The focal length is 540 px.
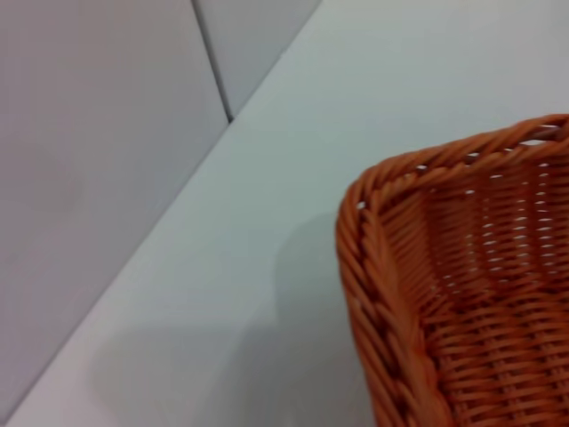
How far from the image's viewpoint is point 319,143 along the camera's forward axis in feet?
1.246

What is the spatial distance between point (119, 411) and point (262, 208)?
14.7 centimetres

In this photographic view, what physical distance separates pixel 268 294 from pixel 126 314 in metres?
0.085

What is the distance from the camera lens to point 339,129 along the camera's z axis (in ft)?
1.263

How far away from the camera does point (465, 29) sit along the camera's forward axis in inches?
16.71

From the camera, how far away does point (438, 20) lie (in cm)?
43.1

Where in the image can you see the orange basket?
[462, 294]

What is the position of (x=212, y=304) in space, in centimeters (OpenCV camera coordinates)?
(-4.0, 5.3, 32.4)

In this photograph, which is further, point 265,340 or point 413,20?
point 413,20

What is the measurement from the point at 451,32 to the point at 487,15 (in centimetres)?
3.5

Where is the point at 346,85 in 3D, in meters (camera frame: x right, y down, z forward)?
(0.050, -0.097, 0.404)

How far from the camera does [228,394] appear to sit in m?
0.297

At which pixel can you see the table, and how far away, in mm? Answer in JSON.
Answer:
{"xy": [293, 178], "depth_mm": 367}

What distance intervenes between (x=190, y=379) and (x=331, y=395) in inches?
3.07

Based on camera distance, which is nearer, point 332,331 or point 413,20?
point 332,331

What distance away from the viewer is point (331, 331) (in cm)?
31.0

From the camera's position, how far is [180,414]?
0.963 feet

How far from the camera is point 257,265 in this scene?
0.335 metres
